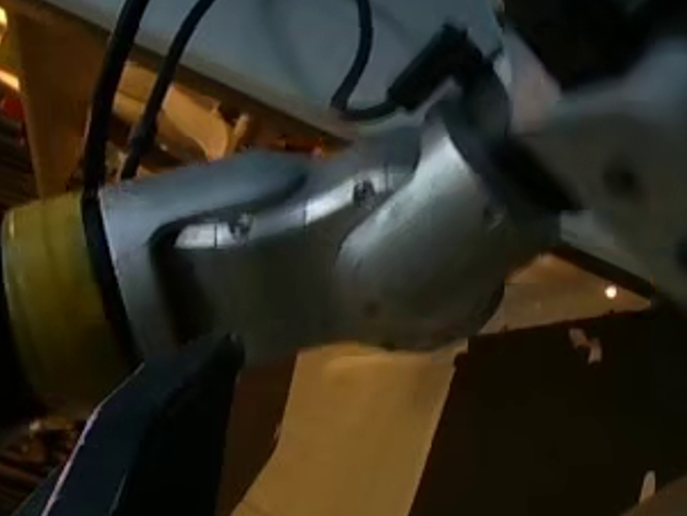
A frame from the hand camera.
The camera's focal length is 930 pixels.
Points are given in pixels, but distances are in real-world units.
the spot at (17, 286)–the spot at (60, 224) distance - 1.7 centimetres
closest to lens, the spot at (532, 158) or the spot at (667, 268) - the spot at (667, 268)
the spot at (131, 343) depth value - 23.1 centimetres
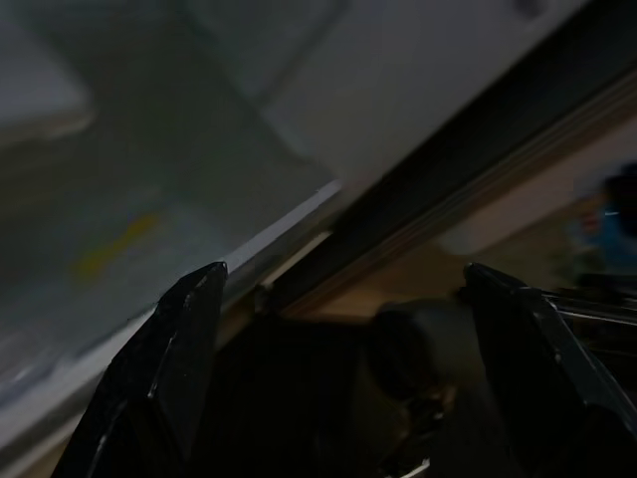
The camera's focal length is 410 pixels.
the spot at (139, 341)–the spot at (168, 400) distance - 1.3 centimetres
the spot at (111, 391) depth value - 6.6 centimetres
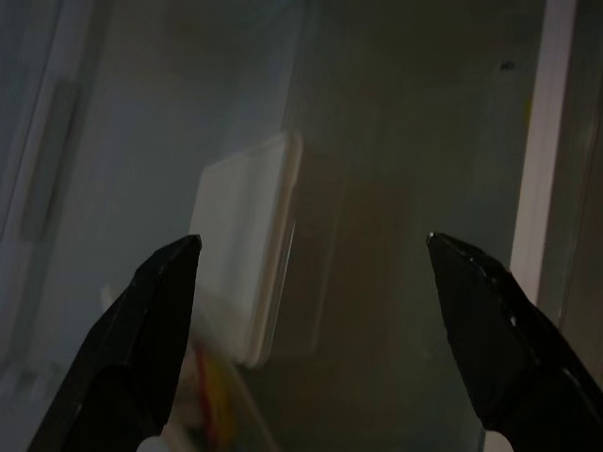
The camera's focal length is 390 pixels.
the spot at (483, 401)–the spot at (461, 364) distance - 1.0 centimetres
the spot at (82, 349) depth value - 6.7 centimetres
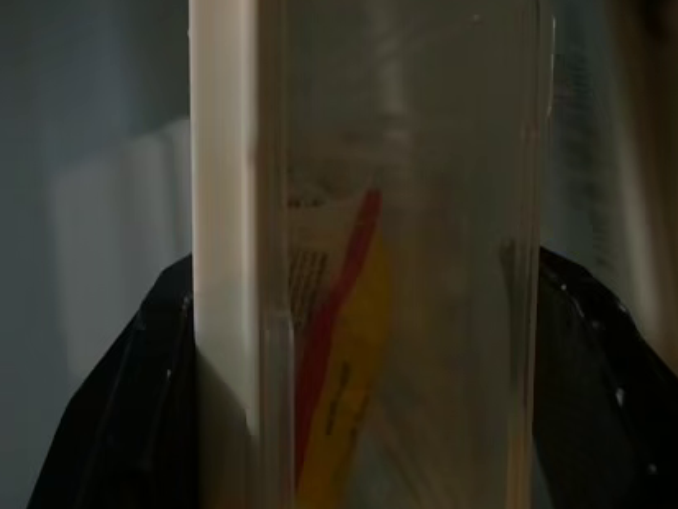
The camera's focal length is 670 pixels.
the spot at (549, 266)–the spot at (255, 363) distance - 4.5 centimetres
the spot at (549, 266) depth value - 9.6 centimetres
